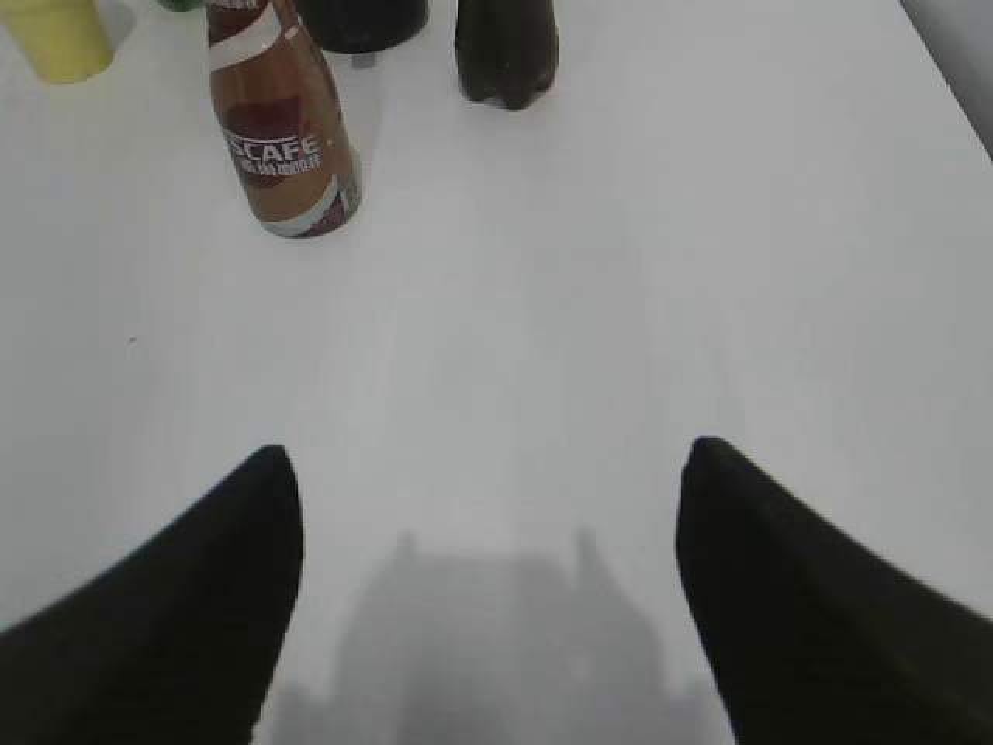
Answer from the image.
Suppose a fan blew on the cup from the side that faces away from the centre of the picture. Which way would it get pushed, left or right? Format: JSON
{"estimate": "right"}
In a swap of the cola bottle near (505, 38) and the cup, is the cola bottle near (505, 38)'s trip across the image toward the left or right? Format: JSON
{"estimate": "left"}
